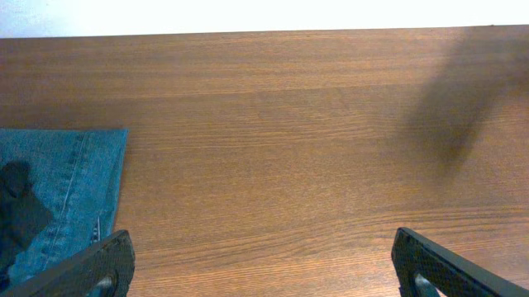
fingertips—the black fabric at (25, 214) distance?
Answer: The fingertips are 35.4 cm from the black fabric at (25, 214).
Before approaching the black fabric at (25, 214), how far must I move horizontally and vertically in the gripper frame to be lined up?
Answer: The sideways and vertical offset from the gripper's axis to the black fabric at (25, 214) is 27.9 cm to the left and 13.3 cm down.
